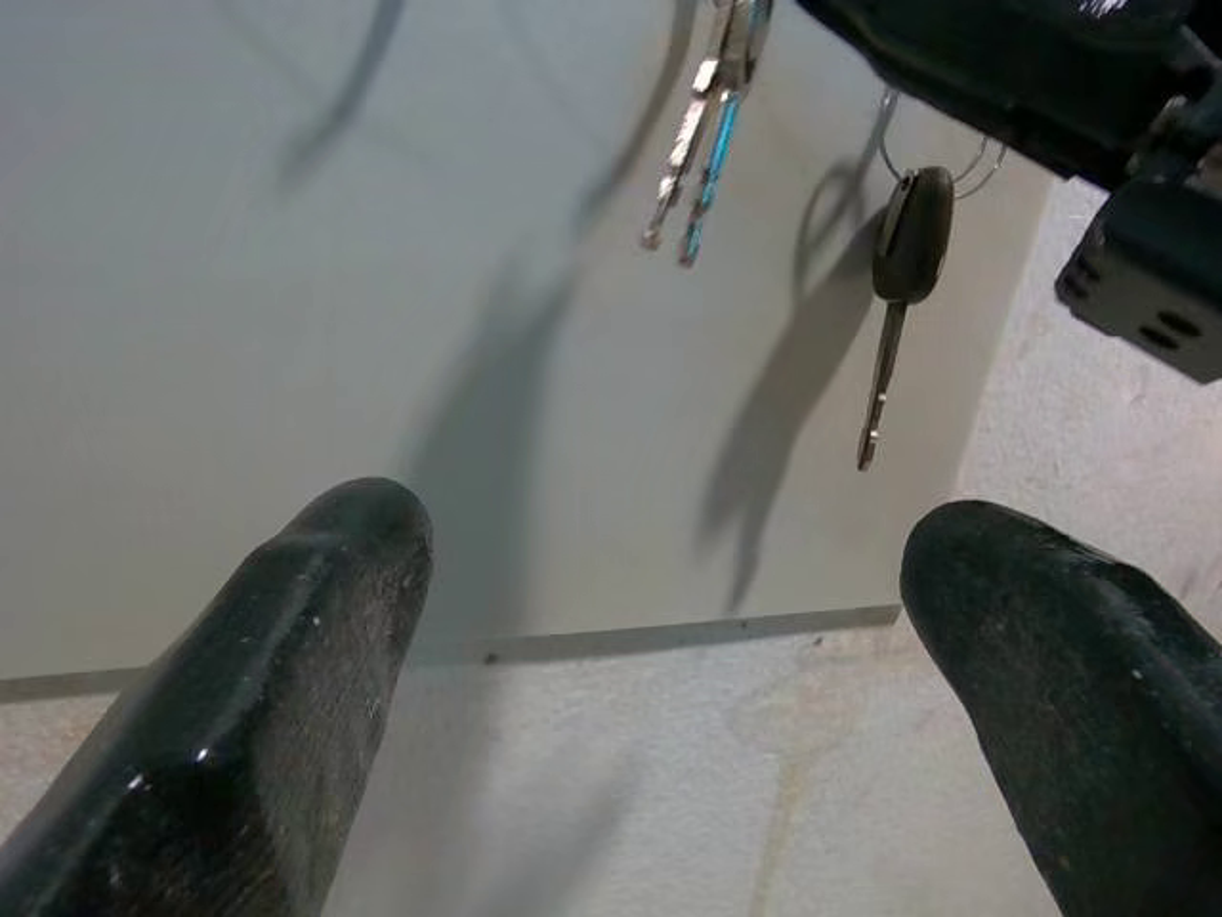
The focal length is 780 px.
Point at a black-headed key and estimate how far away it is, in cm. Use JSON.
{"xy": [913, 232], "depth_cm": 19.0}
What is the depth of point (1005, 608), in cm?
8.1
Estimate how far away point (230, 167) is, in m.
0.150
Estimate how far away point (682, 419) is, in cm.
20.9
